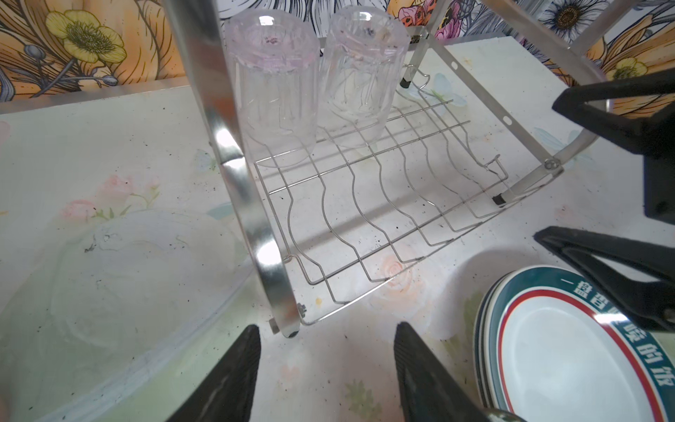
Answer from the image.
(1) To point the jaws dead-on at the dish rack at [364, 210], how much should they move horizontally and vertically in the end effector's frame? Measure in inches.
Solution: right: 1.8 in, down: 1.8 in
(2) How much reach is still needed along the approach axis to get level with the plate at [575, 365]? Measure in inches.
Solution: approximately 3.2 in
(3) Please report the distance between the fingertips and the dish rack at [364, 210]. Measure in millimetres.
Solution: approximately 197 mm
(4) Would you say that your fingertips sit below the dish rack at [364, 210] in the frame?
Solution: yes
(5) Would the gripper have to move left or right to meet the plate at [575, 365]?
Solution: right
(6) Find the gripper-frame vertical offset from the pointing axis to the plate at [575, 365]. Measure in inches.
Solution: down: 6.2 in
